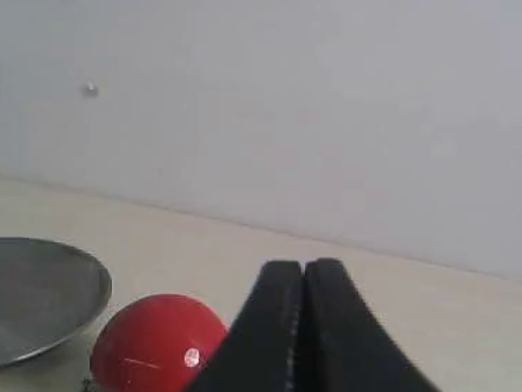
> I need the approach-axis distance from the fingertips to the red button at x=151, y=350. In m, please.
0.250m along the approach axis.
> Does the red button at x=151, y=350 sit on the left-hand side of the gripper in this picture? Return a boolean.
true
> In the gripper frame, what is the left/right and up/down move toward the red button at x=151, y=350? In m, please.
It's 0.088m left and 0.209m down in the gripper's frame.
